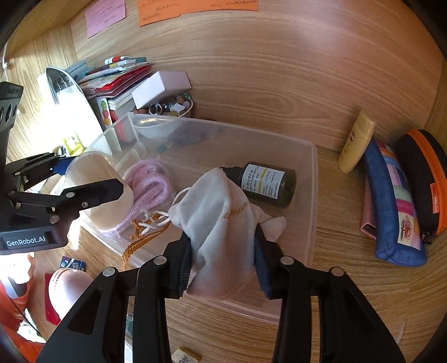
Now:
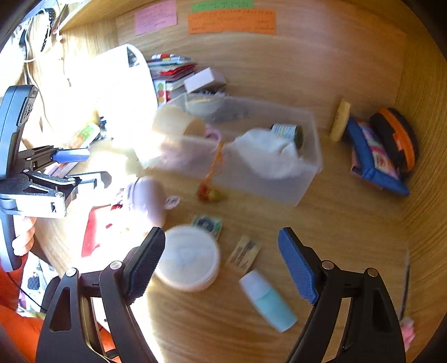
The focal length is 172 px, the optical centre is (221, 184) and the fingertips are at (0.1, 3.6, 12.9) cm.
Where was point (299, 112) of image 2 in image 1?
[293, 140]
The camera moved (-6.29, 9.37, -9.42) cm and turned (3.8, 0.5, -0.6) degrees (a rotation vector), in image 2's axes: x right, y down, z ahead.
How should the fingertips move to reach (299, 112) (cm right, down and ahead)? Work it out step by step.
In image 1: (293, 140)
Lens distortion: too large to triangulate
Depth ~ 26.1 cm
Right of the camera ~ 13.6 cm
Down from the camera ~ -12.7 cm
Offset = (right, down, depth) - fingertips = (13.6, -12.7, 26.1) - (0.1, 3.6, 12.9) = (13.5, -16.3, 13.2) cm
If I closed now, would that point be between the fingertips? no
